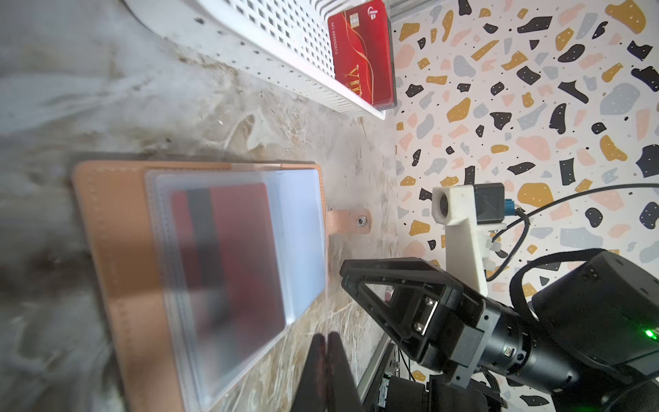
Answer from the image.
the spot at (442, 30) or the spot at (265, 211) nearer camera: spot at (265, 211)
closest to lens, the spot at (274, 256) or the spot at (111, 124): spot at (111, 124)
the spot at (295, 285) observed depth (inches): 6.3
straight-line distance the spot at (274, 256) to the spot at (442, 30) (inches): 28.5
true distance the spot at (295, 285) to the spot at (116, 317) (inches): 3.8
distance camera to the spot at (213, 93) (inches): 4.6
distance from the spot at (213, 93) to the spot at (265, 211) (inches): 2.4
